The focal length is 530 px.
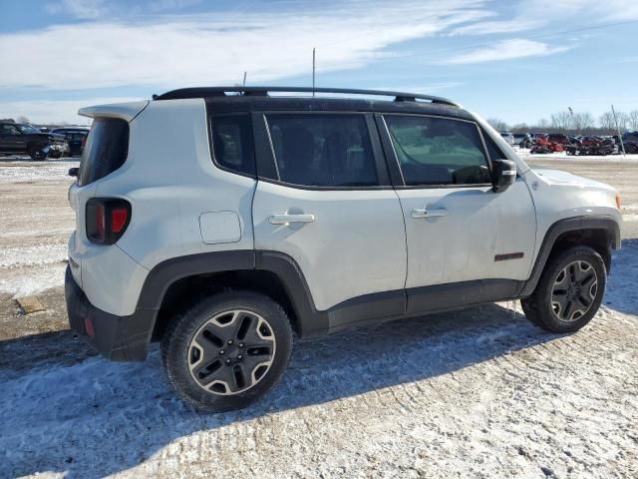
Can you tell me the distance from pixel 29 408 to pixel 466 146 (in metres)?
3.41

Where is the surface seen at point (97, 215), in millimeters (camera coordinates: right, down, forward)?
(-1219, -134, 2932)

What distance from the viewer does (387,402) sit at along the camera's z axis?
3324 mm

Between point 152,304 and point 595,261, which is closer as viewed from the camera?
point 152,304

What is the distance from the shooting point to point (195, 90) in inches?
127

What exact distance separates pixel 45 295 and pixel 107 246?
3.04m

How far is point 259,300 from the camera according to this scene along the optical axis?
321 centimetres

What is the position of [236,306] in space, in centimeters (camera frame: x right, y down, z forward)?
(-48, 40, 314)

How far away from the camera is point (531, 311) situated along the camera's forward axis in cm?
434

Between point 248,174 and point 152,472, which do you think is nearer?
point 152,472

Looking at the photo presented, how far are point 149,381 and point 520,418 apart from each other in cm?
236

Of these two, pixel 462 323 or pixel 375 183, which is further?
pixel 462 323

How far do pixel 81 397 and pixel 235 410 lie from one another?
1004 millimetres

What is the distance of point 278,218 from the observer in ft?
10.2

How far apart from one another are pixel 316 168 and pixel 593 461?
7.29ft

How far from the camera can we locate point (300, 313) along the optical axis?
3.32 meters

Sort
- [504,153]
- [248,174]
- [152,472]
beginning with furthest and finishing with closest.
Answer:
1. [504,153]
2. [248,174]
3. [152,472]

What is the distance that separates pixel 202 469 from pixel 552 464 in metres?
1.76

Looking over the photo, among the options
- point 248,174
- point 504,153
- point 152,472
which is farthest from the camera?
point 504,153

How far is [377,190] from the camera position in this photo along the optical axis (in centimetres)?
350

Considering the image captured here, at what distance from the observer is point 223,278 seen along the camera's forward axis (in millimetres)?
3246

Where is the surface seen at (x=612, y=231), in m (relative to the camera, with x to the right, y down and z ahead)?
(2.40, -0.07, 4.36)

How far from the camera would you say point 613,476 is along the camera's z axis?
2594 mm
